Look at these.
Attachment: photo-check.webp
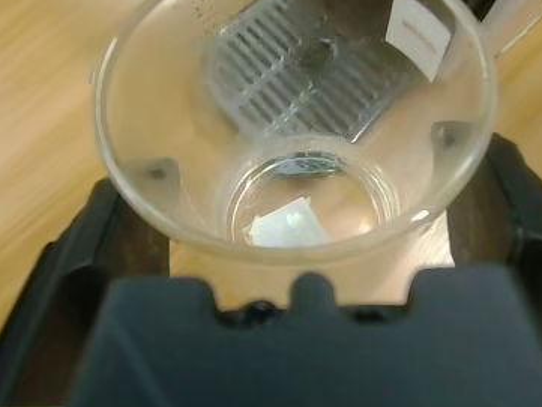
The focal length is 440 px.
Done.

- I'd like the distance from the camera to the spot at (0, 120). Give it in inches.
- 8.9 inches
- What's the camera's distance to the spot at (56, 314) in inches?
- 3.0 inches
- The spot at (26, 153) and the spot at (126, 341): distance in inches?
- 7.8 inches
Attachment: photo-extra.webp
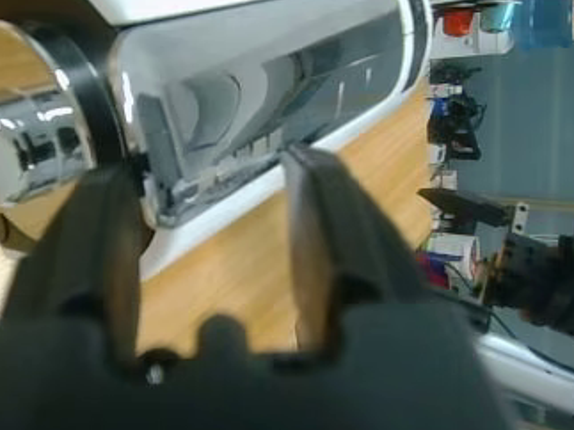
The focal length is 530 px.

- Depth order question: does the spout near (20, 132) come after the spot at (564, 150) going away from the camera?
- No
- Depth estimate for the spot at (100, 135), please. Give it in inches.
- 4.8 inches
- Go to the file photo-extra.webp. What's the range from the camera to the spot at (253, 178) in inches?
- 6.2 inches
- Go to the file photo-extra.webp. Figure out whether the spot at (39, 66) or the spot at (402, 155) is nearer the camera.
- The spot at (39, 66)
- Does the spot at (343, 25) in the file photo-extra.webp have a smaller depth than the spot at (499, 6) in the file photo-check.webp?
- No
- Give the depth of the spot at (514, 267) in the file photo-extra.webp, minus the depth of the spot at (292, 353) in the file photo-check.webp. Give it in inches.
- 15.6 inches
